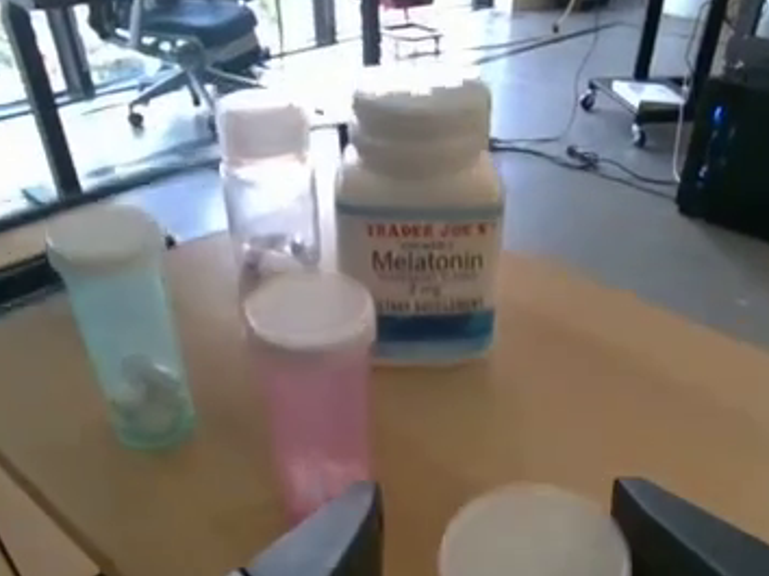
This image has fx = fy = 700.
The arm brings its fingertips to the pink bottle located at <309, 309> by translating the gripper 3.7 cm left, 2.1 cm up and 4.0 cm forward.
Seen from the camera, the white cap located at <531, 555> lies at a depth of 8.8 cm.
